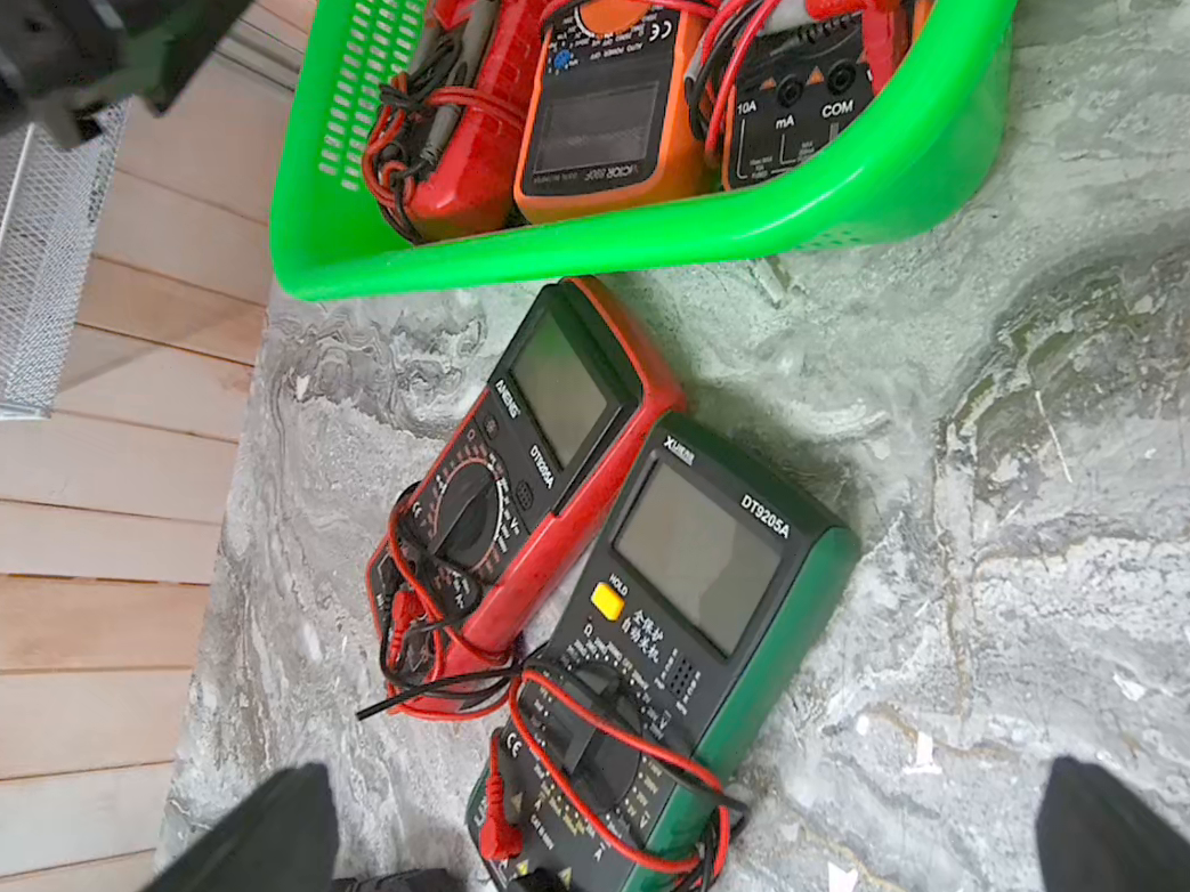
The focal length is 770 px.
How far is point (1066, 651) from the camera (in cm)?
20.9
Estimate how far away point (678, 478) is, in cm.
27.5
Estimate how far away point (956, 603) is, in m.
0.231
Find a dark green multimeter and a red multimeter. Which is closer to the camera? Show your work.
Dark green multimeter: at (718, 568), depth ≈ 25.6 cm
Red multimeter: at (498, 520), depth ≈ 33.0 cm
Comparison: 25.6 < 33.0
Closer to the camera: dark green multimeter
